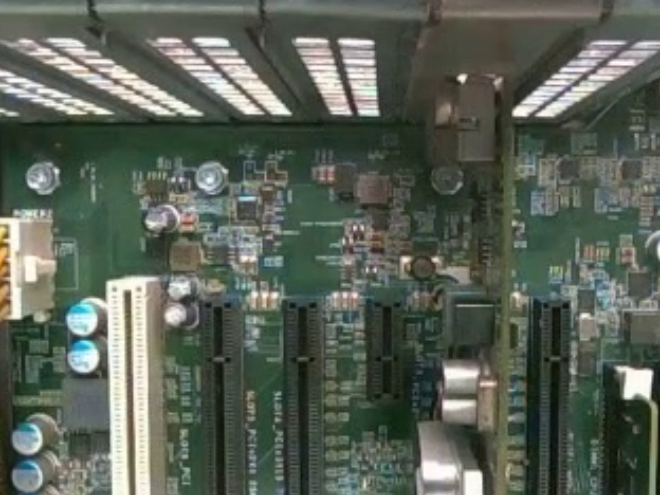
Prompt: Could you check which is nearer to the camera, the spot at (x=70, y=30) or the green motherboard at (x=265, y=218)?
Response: the spot at (x=70, y=30)

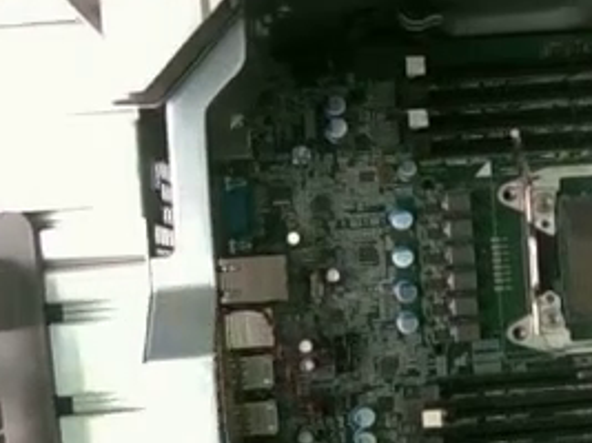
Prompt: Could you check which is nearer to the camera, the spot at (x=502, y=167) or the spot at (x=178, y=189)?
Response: the spot at (x=178, y=189)

